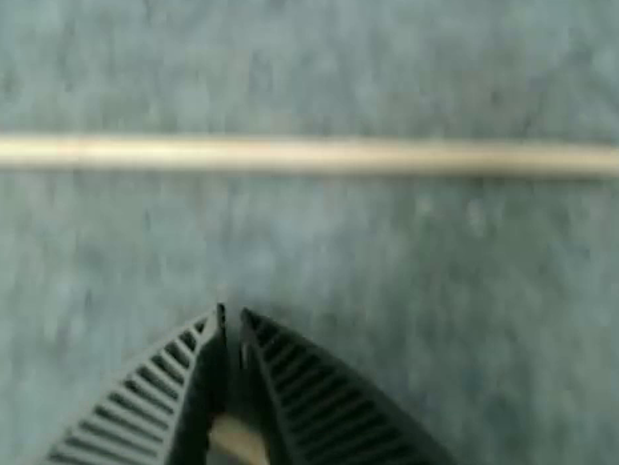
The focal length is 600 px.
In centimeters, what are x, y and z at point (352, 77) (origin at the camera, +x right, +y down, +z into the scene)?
(1.0, -3.6, 14.0)

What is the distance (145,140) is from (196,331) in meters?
0.049

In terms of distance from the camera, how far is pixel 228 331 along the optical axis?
122mm

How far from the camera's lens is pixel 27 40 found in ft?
0.479

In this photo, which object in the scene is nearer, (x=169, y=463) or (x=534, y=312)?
(x=169, y=463)

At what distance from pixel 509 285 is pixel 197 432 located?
0.220 ft

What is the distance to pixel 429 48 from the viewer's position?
0.466 feet

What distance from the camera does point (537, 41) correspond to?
14.2 centimetres

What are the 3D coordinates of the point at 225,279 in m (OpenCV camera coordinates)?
(-0.018, 0.010, 0.125)

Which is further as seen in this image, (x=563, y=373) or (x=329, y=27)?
(x=329, y=27)

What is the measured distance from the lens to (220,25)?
14.6 cm

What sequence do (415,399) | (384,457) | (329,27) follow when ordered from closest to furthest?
1. (384,457)
2. (415,399)
3. (329,27)

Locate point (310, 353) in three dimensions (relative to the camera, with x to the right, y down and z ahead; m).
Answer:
(0.000, 0.021, 0.104)

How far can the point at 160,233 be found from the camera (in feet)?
0.421

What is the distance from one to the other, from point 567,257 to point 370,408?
0.189 feet

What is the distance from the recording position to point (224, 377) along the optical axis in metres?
0.116

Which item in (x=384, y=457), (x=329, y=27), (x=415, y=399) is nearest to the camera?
(x=384, y=457)

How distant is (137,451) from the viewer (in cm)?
8.4

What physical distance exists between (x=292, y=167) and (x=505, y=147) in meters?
0.047

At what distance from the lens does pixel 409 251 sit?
12.6 centimetres

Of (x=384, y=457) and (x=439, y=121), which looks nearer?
(x=384, y=457)

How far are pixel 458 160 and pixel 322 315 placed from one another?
0.045 m
